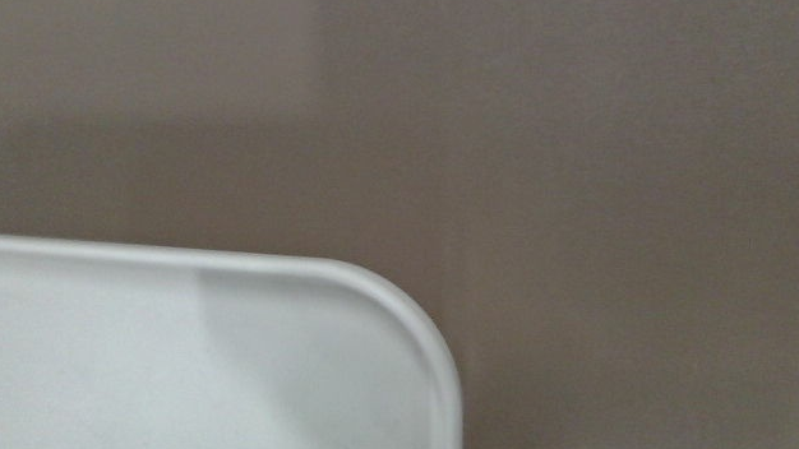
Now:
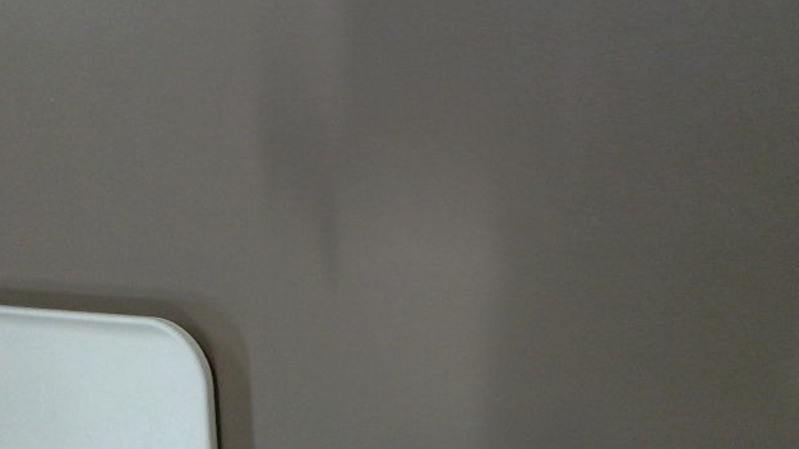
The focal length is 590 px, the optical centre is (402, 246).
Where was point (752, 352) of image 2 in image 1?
out of view
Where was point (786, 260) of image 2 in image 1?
out of view
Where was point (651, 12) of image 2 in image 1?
out of view
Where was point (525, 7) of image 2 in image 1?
out of view
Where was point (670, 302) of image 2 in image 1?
out of view
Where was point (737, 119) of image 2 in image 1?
out of view
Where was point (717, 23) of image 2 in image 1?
out of view
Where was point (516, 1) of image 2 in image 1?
out of view
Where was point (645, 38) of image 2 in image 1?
out of view
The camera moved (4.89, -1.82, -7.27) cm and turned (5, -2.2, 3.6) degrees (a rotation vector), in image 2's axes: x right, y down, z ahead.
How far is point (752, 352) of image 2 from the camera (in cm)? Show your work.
Match in image 1: out of view, so can't triangulate
Estimated depth ≈ 21.4 cm
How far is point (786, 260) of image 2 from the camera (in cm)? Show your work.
Match in image 1: out of view, so can't triangulate
Estimated depth ≈ 20.5 cm
